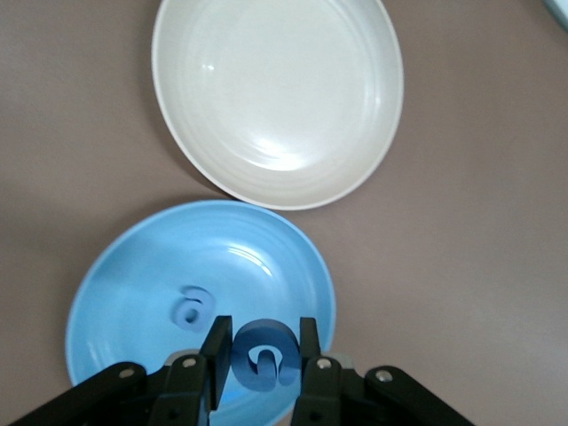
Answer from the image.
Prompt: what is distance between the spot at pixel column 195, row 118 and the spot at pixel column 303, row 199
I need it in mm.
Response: Around 99 millimetres, point to point.

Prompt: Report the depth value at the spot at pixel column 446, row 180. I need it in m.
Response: Roughly 0.346 metres.

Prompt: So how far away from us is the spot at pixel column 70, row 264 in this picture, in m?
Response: Looks like 0.236 metres.

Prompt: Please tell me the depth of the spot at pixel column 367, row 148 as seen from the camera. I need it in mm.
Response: 288 millimetres from the camera.

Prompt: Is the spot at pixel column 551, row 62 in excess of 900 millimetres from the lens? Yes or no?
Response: No

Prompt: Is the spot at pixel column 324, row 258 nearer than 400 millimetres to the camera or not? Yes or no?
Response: Yes

